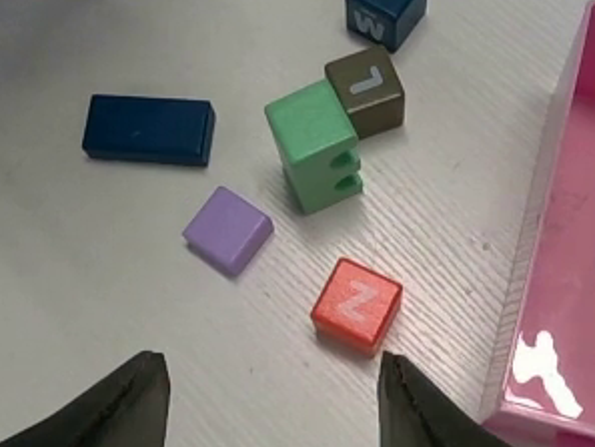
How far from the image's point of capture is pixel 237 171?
1.255 feet

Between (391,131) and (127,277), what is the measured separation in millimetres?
144

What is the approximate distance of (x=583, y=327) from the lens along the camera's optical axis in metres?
0.337

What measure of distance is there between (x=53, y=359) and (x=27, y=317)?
2.5 centimetres

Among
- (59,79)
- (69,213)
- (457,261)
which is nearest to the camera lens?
(457,261)

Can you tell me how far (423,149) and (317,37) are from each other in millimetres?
81

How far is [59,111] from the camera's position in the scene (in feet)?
1.324

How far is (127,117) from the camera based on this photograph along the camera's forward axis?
384mm

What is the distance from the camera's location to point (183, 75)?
1.323ft

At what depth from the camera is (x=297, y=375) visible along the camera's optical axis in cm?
34.6

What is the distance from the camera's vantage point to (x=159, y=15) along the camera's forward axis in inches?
16.41

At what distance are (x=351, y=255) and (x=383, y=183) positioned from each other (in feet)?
0.126

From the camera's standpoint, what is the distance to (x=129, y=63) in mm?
409

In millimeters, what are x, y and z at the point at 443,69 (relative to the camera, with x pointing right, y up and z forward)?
(71, 75, 390)

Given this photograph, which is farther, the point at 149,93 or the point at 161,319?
the point at 149,93

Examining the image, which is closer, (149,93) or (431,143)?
(431,143)

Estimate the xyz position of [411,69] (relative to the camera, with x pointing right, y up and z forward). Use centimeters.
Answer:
(5.6, 7.5, 39.1)

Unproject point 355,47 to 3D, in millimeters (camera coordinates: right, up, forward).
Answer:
(29, 87, 399)

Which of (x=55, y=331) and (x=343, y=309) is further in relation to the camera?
(x=55, y=331)

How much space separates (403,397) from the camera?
0.119m

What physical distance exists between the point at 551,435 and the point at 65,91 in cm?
28.6

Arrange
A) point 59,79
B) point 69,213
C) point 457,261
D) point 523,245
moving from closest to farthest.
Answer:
1. point 523,245
2. point 457,261
3. point 69,213
4. point 59,79

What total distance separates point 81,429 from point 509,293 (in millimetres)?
253
